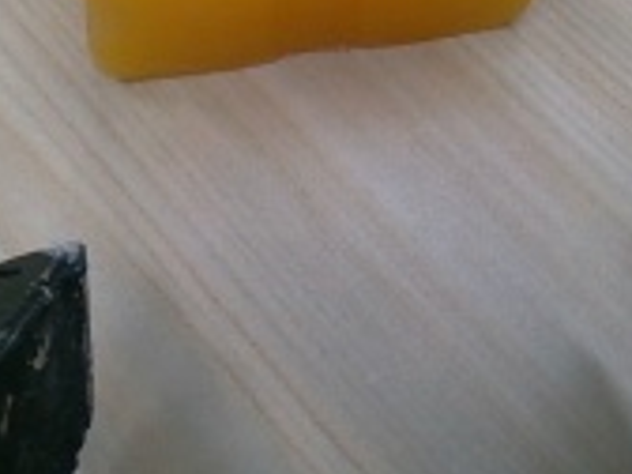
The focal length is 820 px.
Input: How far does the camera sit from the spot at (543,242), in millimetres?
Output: 126
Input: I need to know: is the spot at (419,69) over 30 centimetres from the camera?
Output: No
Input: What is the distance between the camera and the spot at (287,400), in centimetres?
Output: 11.7
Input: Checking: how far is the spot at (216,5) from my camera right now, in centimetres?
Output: 11.8
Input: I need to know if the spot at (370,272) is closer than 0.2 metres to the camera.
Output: Yes
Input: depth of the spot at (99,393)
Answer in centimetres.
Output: 11.6
